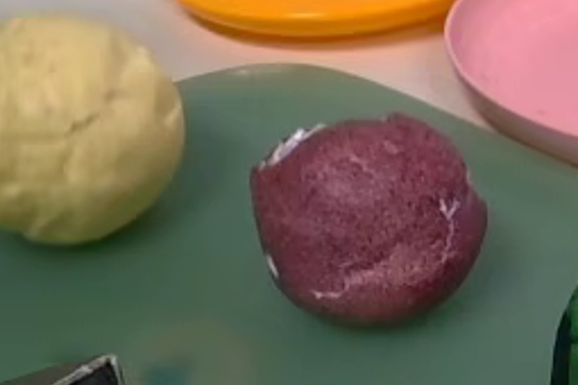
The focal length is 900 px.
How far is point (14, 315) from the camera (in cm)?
28.0
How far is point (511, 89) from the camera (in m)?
0.353
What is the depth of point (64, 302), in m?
0.282
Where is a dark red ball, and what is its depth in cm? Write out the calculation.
Position in the image: (370, 214)
Endpoints: (264, 246), (477, 195)
Size in pixels = √((477 − 264)² + (246 − 195)²) = 219 px
True size ≈ 5.9 cm
Depth = focal length × true size / size in pixels = 900 × 5.9 / 219 = 24.2 cm
